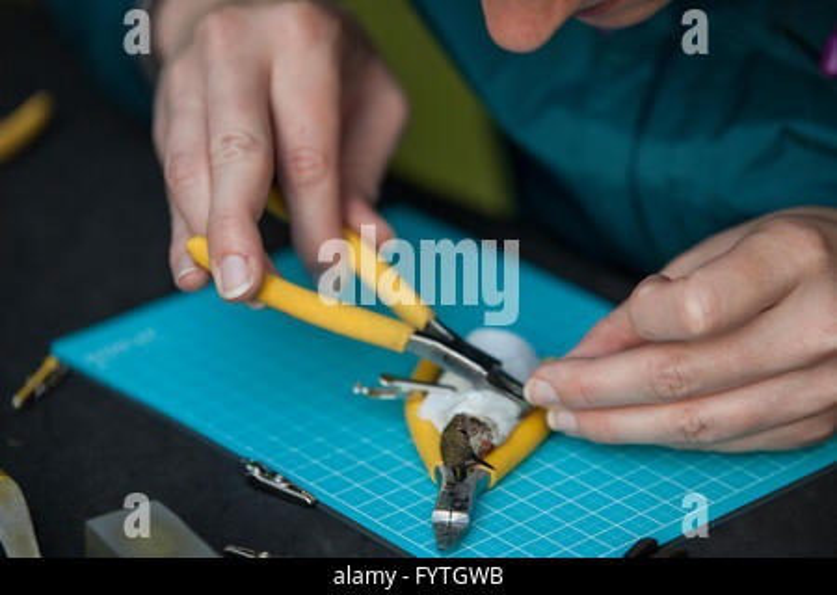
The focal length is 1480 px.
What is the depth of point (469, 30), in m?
0.599
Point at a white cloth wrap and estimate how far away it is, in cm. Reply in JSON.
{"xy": [484, 398], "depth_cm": 46.3}
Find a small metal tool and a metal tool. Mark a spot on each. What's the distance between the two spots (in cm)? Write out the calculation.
Small metal tool: pixel (400, 387), depth ≈ 47.0 cm
Metal tool: pixel (384, 328), depth ≈ 46.1 cm
Difference in the image plane ≈ 2.0 cm
Depth difference = 47.0 - 46.1 = 0.9 cm
Straight-line distance = √(difference in the image plane² + depth difference²) = √(2.0² + 0.9²) = 2.2 cm
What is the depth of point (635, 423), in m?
0.446
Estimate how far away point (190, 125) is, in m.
0.502
